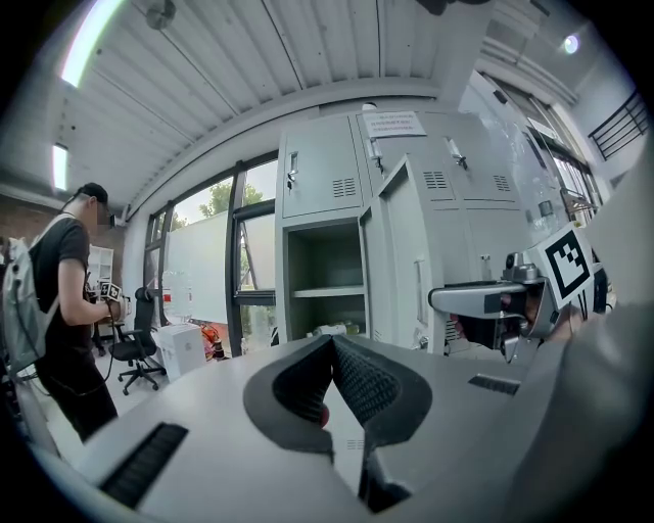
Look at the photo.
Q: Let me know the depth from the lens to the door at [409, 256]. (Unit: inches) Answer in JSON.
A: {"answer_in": 9}
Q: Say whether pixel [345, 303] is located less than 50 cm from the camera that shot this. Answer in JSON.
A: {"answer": false}
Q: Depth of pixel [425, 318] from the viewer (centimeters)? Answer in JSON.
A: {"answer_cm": 19}
